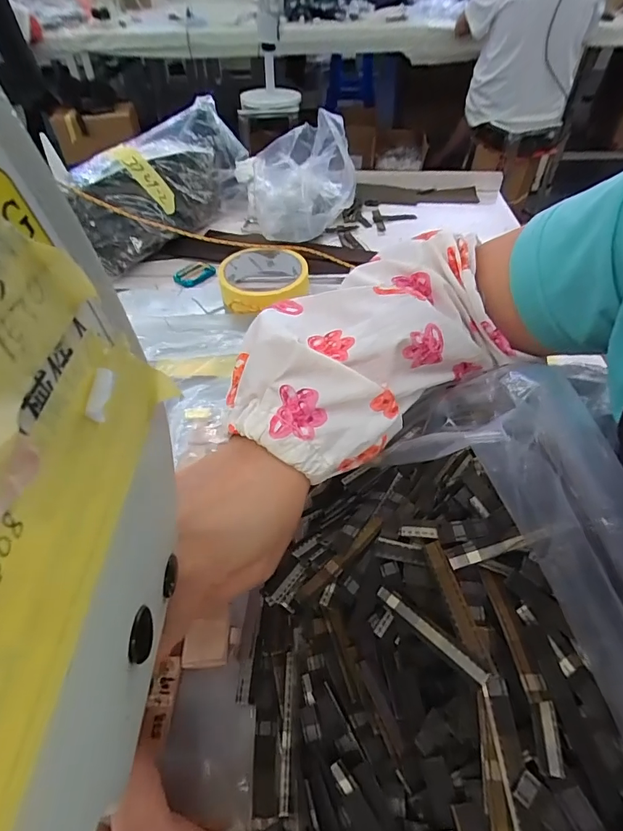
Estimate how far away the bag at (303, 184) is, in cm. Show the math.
Opposite edges: (248, 218), (348, 153)
Physical span: about 13.7 cm
Apparent span = sqrt((348 - 248)^2 + (218 - 153)^2) = 119 px
Focal length: about 440 px
Distance from the camera = focal length * physical span / apparent span = 440 * 13.7 / 119 = 50.7 cm
